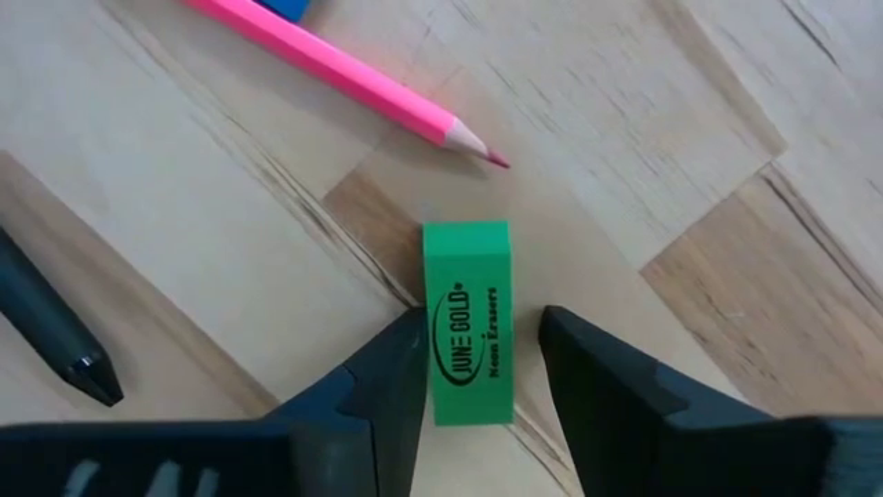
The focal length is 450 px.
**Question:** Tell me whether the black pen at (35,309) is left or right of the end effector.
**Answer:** My answer: left.

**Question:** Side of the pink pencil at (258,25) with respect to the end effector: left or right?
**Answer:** The pink pencil at (258,25)? left.

